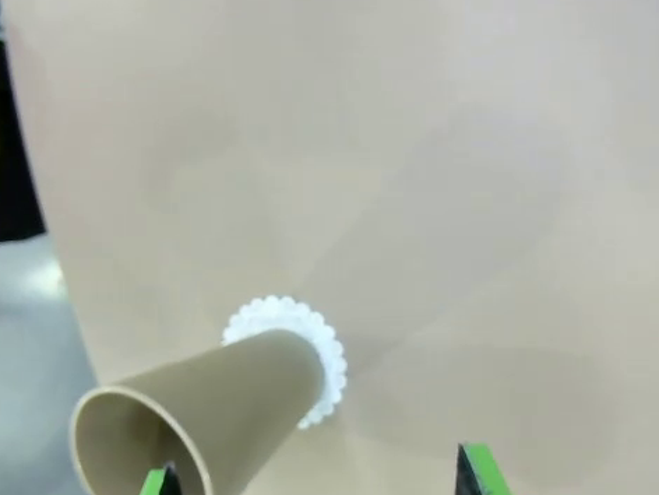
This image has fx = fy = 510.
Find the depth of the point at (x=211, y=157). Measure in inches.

14.0 in

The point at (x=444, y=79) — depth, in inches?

11.7 in

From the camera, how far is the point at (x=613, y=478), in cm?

28.0 cm

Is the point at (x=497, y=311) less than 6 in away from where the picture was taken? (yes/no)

no

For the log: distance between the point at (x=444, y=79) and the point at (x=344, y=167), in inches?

3.3 in

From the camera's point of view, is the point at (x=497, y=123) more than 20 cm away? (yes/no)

yes

